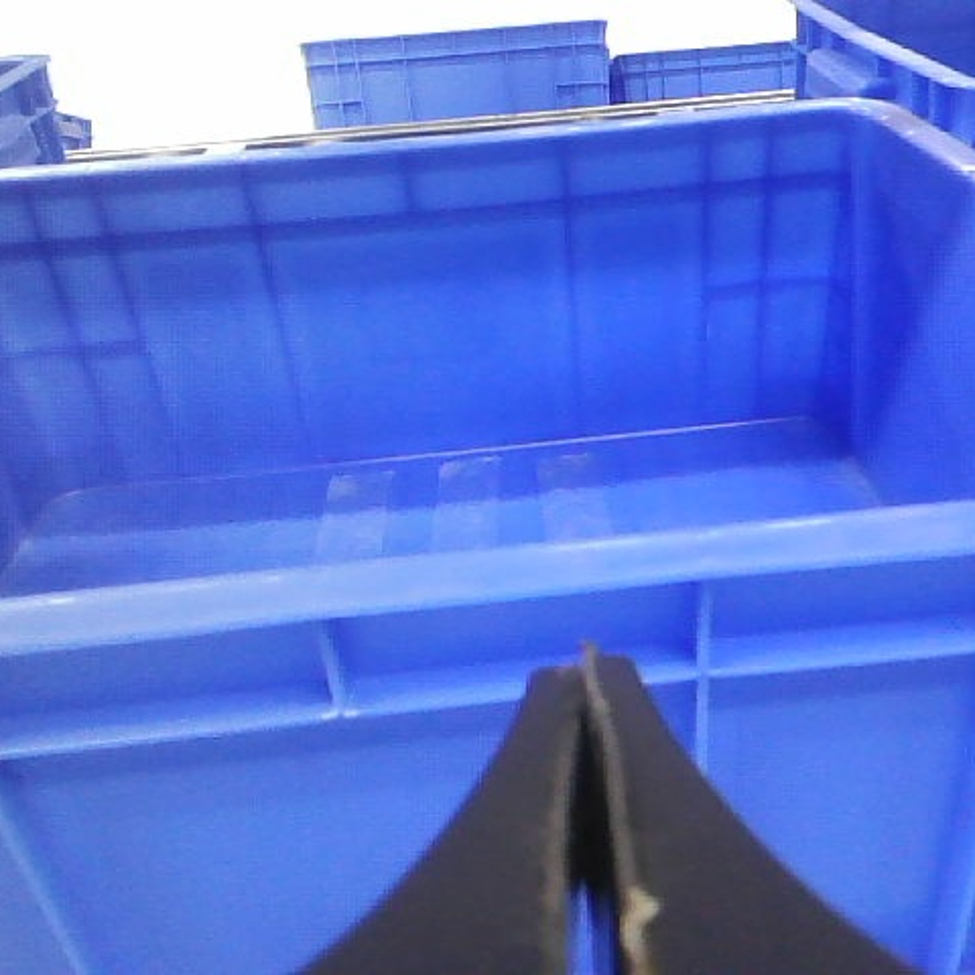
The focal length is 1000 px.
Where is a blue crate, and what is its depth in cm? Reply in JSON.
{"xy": [541, 66], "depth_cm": 141.6}
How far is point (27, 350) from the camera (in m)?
0.47
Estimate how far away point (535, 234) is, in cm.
45.7
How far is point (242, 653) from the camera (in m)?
0.18
